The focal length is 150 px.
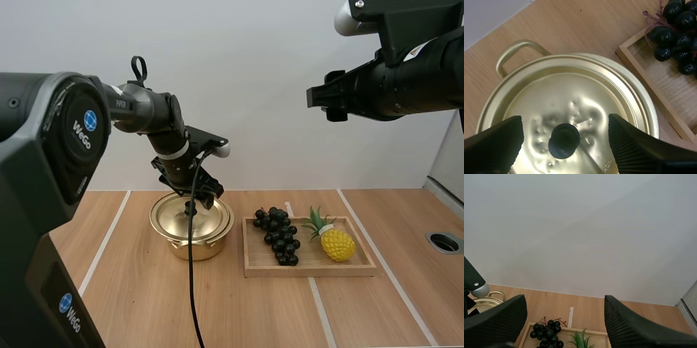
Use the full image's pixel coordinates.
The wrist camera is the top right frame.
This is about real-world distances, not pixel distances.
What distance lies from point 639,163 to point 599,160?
94 mm

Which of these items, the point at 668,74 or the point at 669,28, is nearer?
the point at 669,28

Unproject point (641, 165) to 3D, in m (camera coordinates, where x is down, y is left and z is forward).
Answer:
(0.033, -0.026, 0.063)

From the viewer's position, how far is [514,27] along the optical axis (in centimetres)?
24.4

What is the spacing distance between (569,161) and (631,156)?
3.64 inches

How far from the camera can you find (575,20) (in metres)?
0.239

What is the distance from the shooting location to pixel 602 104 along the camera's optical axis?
0.157m

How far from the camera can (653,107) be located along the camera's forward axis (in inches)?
6.07

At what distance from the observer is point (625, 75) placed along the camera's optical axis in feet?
0.517

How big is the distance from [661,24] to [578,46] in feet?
0.384

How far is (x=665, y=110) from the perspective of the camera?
0.201 meters

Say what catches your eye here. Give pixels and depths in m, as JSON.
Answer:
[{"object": "lid", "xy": [584, 98], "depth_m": 0.158}, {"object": "black knob", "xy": [564, 140], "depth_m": 0.125}]

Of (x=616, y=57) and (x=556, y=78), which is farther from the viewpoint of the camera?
(x=616, y=57)

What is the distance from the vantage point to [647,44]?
220 mm

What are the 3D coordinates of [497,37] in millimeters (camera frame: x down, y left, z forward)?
(-81, 134, 244)

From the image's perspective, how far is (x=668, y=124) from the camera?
8.53 inches

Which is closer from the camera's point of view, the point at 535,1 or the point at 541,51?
the point at 541,51

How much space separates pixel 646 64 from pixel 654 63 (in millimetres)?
11
